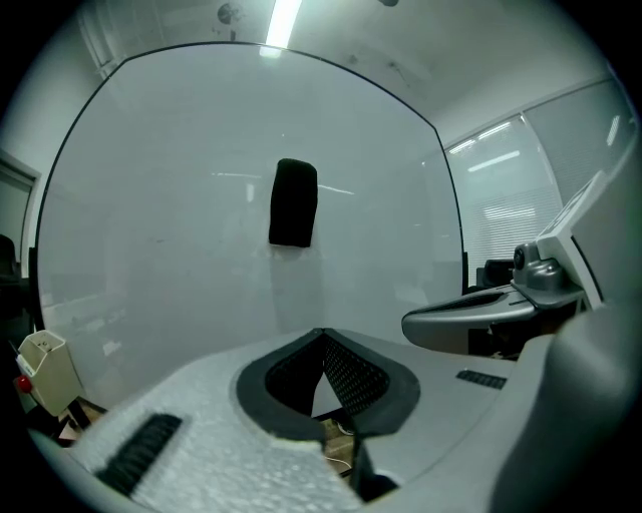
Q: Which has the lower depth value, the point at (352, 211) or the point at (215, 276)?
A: The point at (215, 276) is in front.
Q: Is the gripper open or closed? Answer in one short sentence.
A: The gripper looks closed, with its fingers meeting at the tip.
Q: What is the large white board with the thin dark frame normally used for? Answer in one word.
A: Writing
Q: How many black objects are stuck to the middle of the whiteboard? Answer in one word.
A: One
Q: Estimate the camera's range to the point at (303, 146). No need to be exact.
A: Close to 0.21 meters.
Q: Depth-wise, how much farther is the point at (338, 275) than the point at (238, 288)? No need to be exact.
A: About 0.06 meters.
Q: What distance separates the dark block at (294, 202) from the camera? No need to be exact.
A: Its depth is about 0.19 meters.
